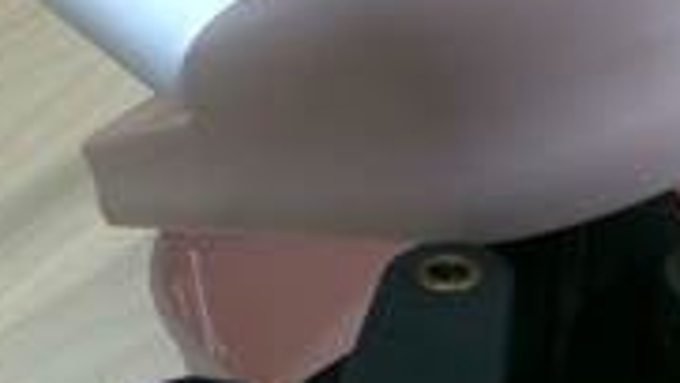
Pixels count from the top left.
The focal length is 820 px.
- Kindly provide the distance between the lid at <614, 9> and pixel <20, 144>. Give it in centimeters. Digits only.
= 33.1
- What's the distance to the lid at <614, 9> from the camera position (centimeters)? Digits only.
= 7.0
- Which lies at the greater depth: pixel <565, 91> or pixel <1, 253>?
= pixel <1, 253>
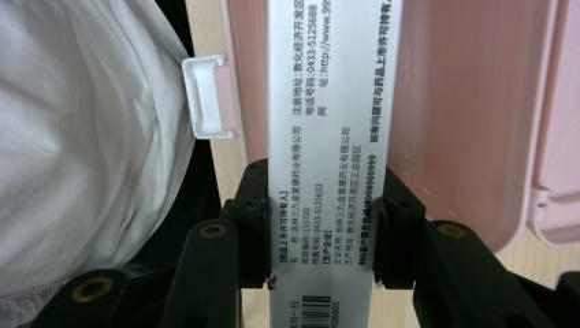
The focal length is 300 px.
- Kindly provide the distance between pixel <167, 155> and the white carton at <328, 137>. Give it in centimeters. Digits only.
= 27.5
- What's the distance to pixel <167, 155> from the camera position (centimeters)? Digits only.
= 31.4
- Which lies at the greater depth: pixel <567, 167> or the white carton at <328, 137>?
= pixel <567, 167>
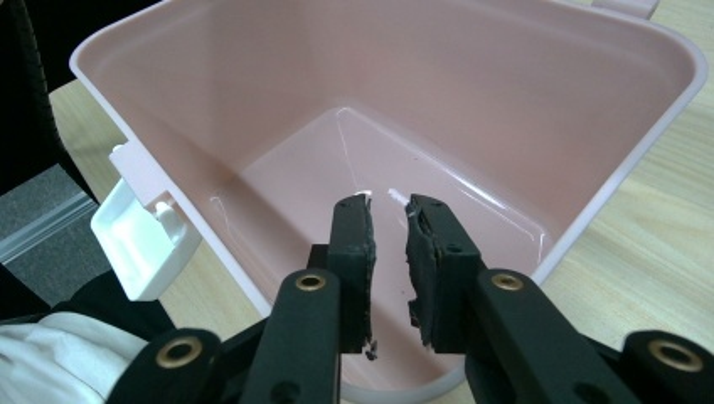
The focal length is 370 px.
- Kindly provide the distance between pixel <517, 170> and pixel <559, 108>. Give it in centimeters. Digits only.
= 5.4
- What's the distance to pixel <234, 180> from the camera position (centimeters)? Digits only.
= 27.9
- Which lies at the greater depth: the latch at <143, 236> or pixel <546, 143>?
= pixel <546, 143>
